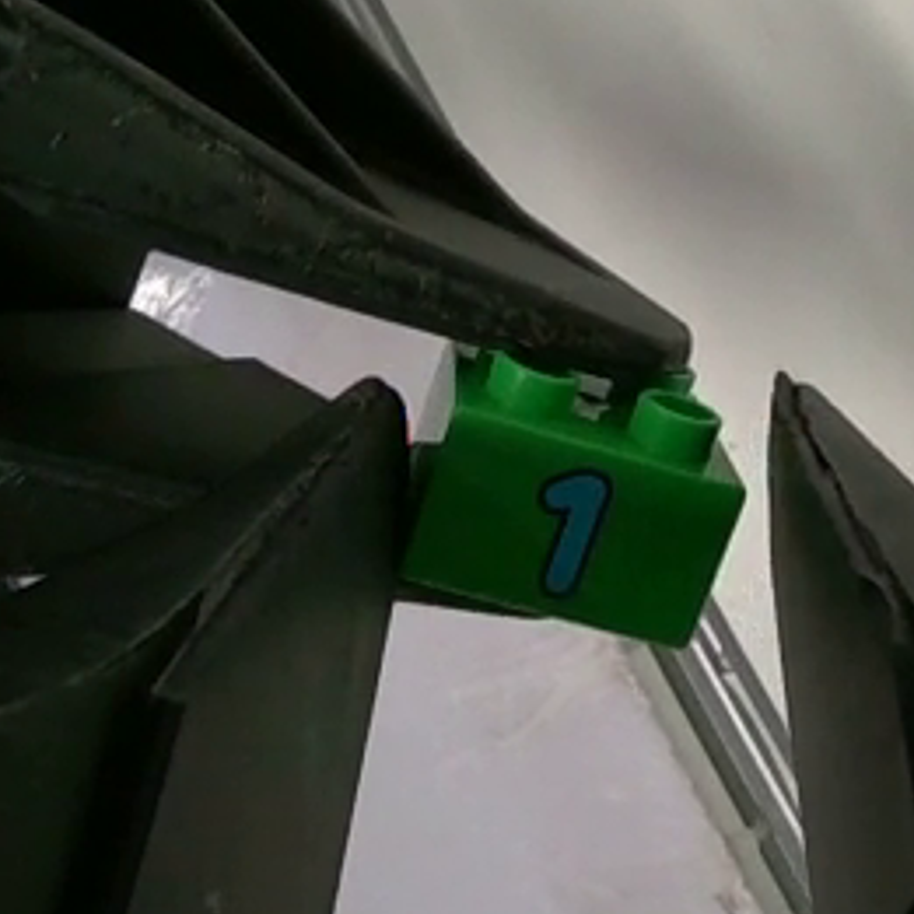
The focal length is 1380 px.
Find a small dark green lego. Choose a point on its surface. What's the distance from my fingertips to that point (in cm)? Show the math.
Where the fingertips would meet: pixel (587, 411), depth ≈ 14.9 cm
Small dark green lego: pixel (569, 509), depth ≈ 13.9 cm
Forward = object depth - fingertip depth = 13.9 - 14.9 = -1.0 cm
Right of the fingertips ≈ -0.1 cm
Down from the fingertips ≈ 0.9 cm
Total distance = sqrt(forward^2 + right^2 + down^2) = sqrt((-1.0)^2 + (-0.1)^2 + 0.9^2) = 1.3 cm
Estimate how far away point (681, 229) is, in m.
0.364
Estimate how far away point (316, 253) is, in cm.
13.7
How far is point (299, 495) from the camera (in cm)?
10.7
